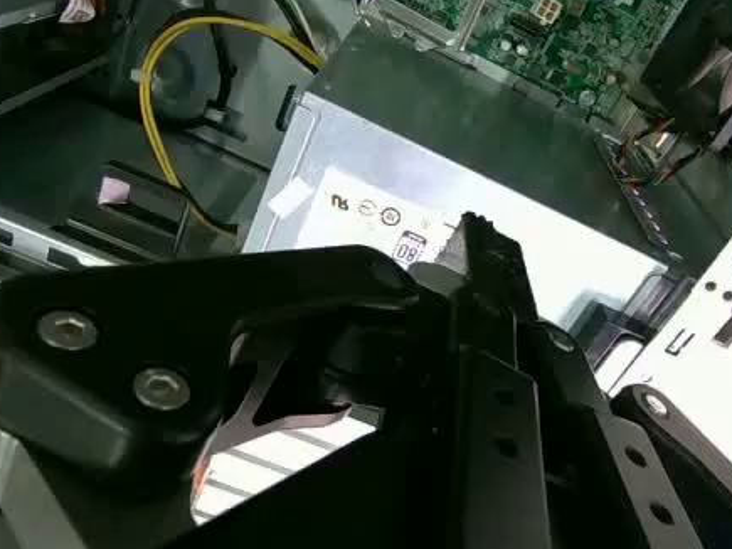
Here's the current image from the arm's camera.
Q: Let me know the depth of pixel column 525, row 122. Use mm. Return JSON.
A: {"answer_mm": 298}
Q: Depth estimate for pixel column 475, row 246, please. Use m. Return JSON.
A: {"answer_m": 0.151}
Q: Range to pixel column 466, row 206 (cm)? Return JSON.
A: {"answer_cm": 21.7}
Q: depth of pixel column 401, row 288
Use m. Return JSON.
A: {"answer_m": 0.117}
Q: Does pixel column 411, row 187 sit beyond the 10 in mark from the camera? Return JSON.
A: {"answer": false}
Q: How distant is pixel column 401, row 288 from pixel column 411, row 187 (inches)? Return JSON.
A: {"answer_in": 4.1}
